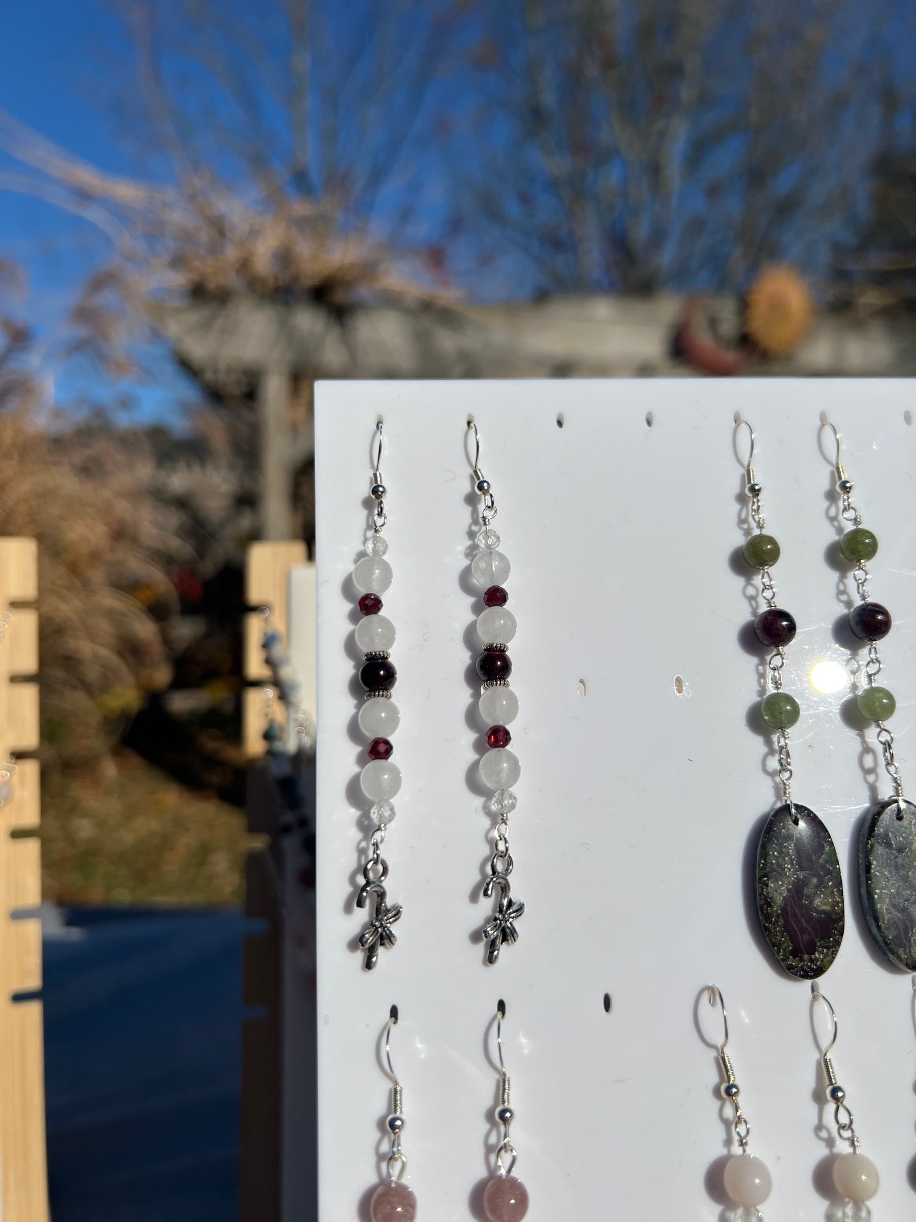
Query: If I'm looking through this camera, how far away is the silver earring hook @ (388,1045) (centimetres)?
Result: 13.9cm.
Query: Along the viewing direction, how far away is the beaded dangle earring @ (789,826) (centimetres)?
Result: 14.6cm.
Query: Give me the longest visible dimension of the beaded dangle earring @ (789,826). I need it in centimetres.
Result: 8.3cm.
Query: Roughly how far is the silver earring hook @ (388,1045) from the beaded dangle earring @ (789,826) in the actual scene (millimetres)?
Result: 67mm.
